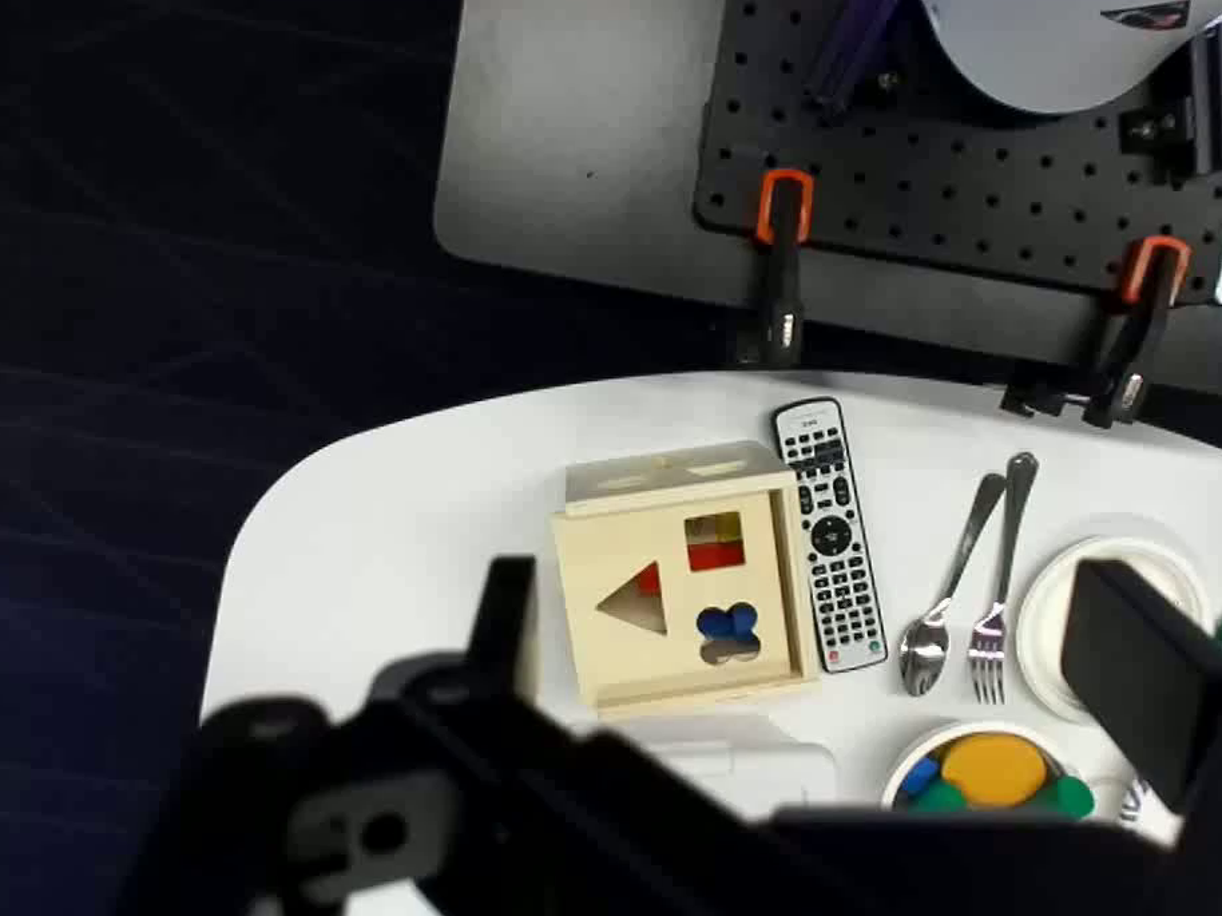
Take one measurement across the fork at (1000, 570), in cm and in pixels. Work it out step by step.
Physical span ≈ 19.3 cm
Endpoints: (982, 702), (1017, 455)
Span in pixels = √((1017 - 982)² + (702 - 455)²) = 249 px
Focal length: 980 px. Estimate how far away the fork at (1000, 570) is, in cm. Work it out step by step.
Distance = focal length · physical span / span in pixels = 980 · 19.3 / 249 = 76.0 cm
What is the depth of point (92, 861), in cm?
157.0
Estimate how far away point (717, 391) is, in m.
0.717
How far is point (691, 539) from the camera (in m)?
0.682
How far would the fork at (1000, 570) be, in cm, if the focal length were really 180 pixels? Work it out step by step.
Distance = focal length · physical span / span in pixels = 180 · 19.3 / 249 = 14.0 cm
